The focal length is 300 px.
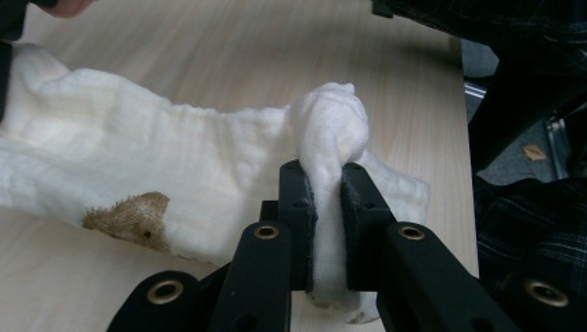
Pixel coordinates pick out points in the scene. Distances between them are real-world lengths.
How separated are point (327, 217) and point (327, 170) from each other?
0.016 metres

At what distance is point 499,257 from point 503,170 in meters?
1.094

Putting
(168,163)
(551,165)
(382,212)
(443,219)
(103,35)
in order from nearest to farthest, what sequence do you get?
1. (382,212)
2. (168,163)
3. (443,219)
4. (103,35)
5. (551,165)

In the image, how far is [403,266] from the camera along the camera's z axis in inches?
2.39

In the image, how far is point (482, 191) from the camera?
0.286 meters

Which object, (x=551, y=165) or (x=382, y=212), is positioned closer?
(x=382, y=212)

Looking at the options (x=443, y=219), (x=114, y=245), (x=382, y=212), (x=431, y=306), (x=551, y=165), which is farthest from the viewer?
(x=551, y=165)

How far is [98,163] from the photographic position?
0.093 metres

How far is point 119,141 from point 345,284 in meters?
0.083

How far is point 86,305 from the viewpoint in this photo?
146mm

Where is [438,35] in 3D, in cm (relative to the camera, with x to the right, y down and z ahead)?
(14.5, -13.2, 30.0)

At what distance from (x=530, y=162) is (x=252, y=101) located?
1.380 m

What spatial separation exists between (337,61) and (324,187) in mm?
190

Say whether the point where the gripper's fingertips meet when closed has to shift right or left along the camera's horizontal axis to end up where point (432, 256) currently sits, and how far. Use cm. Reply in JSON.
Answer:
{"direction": "right", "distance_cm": 1.9}

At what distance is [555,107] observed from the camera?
344 mm

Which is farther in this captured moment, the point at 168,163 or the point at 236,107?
the point at 236,107

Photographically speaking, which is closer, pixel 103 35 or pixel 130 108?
pixel 130 108

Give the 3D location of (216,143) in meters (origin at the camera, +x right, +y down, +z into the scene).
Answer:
(-0.026, -0.008, 0.102)

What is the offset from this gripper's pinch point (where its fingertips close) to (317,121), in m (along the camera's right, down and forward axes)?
(-0.001, -0.024, -0.004)

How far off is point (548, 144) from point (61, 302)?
1.631 metres

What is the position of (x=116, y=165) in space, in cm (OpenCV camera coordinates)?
(-5.6, 0.0, 9.4)

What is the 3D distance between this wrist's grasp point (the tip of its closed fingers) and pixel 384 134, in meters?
0.132

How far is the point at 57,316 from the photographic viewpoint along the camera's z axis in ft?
0.467

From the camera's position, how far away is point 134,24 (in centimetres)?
23.9

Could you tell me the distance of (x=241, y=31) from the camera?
0.836 ft

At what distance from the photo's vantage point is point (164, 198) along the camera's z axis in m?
0.091

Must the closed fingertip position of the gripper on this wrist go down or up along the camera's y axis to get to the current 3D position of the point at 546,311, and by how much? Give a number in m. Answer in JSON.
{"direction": "down", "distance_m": 0.017}
